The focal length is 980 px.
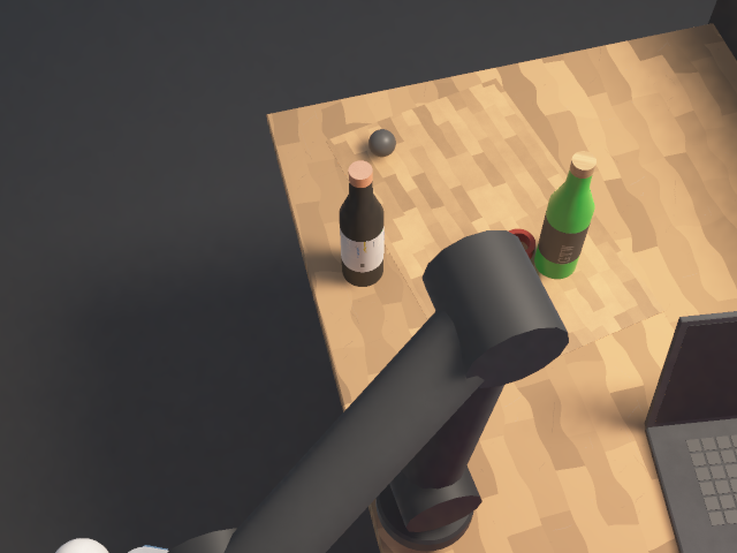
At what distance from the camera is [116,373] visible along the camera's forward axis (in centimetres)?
233.3

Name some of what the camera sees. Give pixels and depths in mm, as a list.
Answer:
- ball [381, 143]: 1489 mm
- bottle [362, 229]: 1280 mm

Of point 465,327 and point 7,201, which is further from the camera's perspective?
point 7,201

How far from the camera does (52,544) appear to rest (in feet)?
6.937

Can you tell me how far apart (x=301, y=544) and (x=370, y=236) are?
1.808 feet

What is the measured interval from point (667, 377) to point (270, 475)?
120.7 cm

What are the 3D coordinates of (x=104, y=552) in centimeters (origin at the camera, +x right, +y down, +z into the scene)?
(-28.0, 29.2, 102.8)

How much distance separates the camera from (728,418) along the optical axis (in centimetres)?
127.5

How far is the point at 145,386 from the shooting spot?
231.4 cm

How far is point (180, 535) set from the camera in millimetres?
2125

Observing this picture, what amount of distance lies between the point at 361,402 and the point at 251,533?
14.7 cm

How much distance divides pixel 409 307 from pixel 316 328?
3.390 feet

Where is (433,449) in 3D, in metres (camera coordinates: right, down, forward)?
(0.067, 0.179, 1.012)

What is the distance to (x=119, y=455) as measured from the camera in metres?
2.222

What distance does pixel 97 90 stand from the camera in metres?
2.817

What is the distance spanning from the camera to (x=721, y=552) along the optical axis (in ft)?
3.891

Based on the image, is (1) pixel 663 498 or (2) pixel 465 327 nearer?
(2) pixel 465 327
